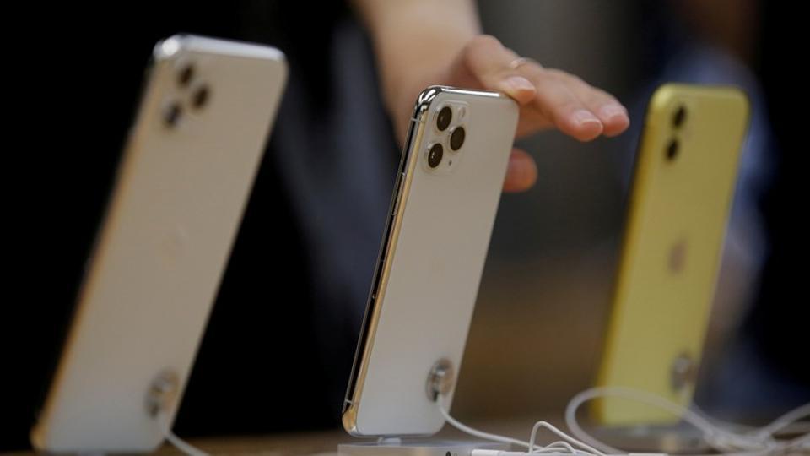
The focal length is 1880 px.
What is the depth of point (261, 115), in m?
0.69
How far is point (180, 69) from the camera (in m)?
0.65
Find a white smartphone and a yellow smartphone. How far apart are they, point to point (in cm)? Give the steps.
White smartphone: at (431, 261), depth ≈ 70.3 cm
Yellow smartphone: at (672, 248), depth ≈ 86.5 cm
Difference across the image ≈ 11.3 cm
Depth difference = 86.5 - 70.3 = 16.2 cm
Distance = √(difference across the image² + depth difference²) = √(11.3² + 16.2²) = 19.8 cm
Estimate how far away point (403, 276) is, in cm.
69.1
